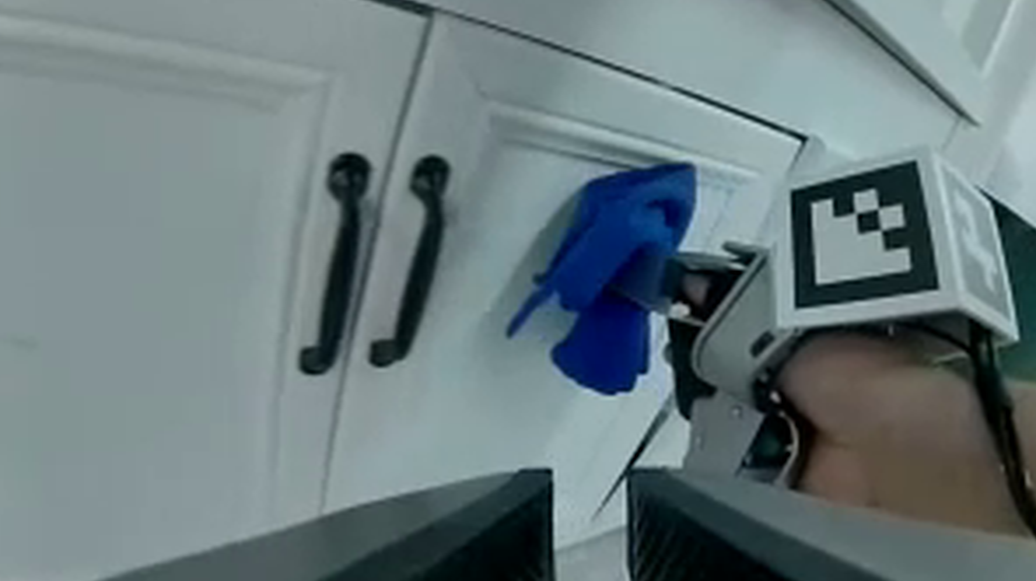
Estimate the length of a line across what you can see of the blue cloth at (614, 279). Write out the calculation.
True size ≈ 13.9 cm
Edge pixels: (564, 372), (676, 166)
Size in pixels = √((676 - 564)² + (372 - 166)²) = 234 px
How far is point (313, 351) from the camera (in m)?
0.238
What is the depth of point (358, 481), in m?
0.310
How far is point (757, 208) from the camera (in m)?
0.390
